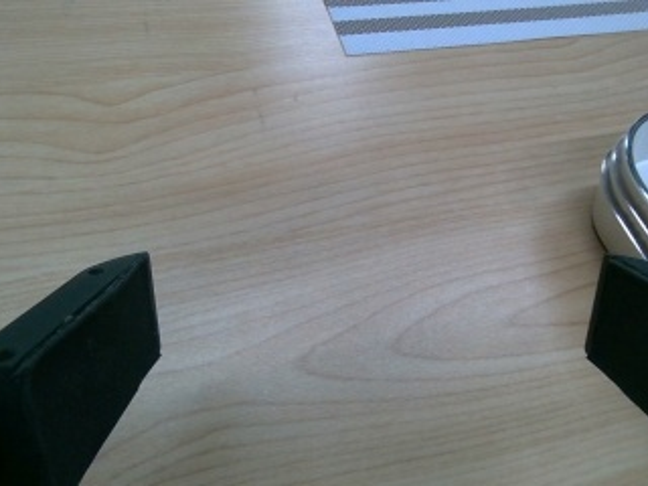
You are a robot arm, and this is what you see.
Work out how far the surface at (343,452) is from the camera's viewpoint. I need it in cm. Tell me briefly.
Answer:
From the lens, the surface at (343,452) is about 11.5 cm away.
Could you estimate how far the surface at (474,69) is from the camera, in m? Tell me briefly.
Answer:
From the lens, the surface at (474,69) is about 0.200 m away.
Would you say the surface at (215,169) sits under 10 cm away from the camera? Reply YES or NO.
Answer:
NO
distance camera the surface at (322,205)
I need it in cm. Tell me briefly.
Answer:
From the lens, the surface at (322,205) is about 15.6 cm away.
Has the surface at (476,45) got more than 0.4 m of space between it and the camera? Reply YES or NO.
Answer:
NO
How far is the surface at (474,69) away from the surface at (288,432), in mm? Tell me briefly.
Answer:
The distance separating the surface at (474,69) and the surface at (288,432) is roughly 174 mm.
